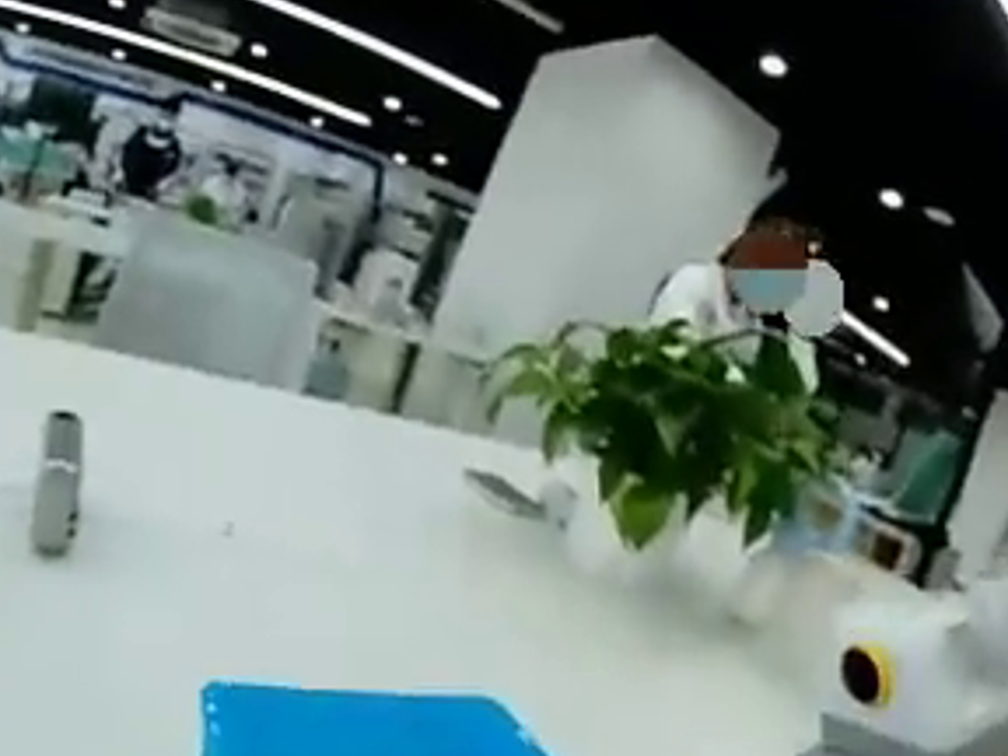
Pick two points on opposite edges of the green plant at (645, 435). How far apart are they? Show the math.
Actual size ≈ 34.0 cm
Opposite edges: (544, 435), (831, 435)
Size in the image = 831 - 544 = 287 px
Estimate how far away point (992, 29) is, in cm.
201.3
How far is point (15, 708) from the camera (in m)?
0.28
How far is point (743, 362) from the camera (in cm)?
80.8
